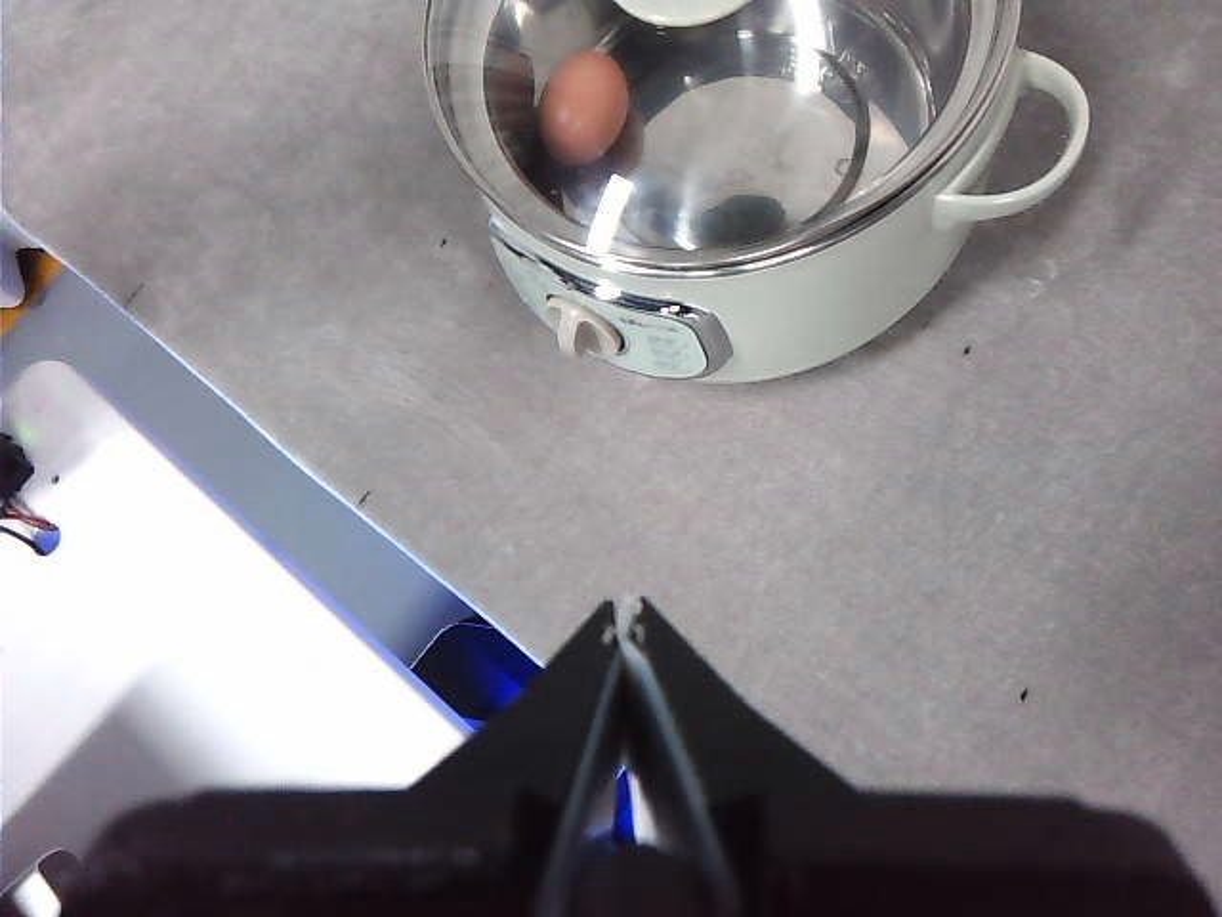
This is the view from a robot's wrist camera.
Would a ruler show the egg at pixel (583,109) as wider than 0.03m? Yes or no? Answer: Yes
